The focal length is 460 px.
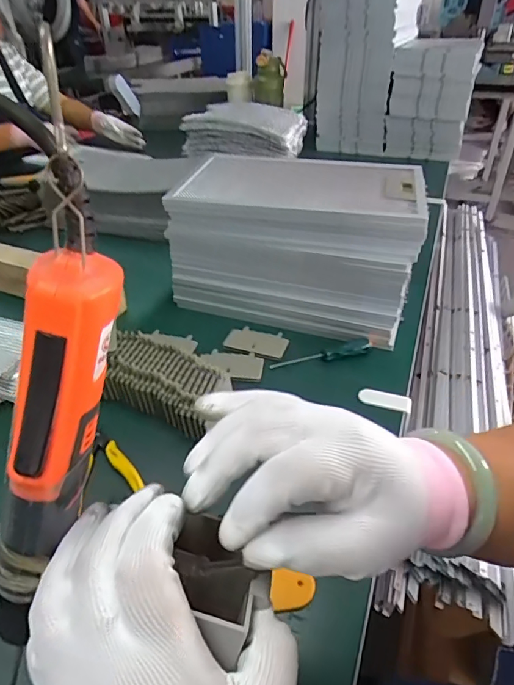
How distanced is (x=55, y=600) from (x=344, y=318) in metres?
0.505

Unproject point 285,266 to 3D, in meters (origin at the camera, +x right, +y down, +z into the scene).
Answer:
(0.039, -0.103, 0.627)

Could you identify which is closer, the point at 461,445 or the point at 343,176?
the point at 461,445

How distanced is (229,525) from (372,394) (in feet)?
1.248

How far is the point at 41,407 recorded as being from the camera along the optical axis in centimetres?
18.7

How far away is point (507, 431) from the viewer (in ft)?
1.019

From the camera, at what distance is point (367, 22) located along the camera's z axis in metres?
0.939

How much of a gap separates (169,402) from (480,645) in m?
0.518

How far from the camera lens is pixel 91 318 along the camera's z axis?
0.590ft

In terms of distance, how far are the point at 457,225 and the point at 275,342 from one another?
2.648ft

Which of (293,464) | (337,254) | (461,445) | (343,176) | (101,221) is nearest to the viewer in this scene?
(293,464)

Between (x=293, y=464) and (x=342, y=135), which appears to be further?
(x=342, y=135)

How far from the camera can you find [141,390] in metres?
0.528

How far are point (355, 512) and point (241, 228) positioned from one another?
47.0 cm

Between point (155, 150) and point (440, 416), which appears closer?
point (440, 416)

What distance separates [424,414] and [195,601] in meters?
0.646

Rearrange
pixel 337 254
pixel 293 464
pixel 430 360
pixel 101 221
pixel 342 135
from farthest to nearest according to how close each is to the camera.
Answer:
pixel 342 135 → pixel 101 221 → pixel 430 360 → pixel 337 254 → pixel 293 464

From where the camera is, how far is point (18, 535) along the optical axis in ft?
0.707

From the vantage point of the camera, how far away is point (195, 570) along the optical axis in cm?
22.5

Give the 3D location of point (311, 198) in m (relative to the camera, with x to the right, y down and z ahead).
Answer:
(0.095, -0.251, 0.802)

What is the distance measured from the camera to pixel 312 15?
3.416 ft

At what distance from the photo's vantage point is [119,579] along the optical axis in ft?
0.585

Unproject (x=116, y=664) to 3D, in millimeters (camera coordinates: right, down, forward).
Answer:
(-52, 119, 169)
